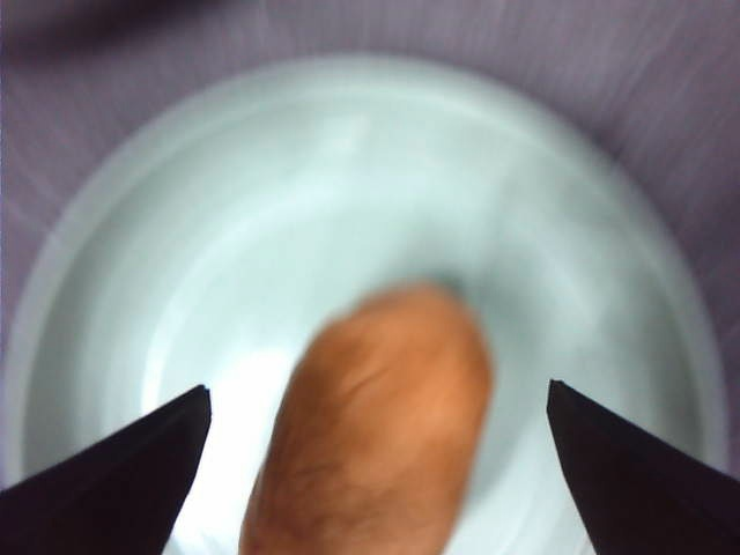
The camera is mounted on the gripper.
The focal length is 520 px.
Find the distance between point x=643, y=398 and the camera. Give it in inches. 5.9
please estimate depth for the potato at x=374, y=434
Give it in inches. 4.1
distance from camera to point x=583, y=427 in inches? 4.0
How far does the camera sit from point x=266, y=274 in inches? 6.5
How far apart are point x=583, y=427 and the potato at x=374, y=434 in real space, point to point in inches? 1.6
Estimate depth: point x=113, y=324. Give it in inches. 6.4
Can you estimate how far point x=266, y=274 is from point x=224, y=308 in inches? 0.7
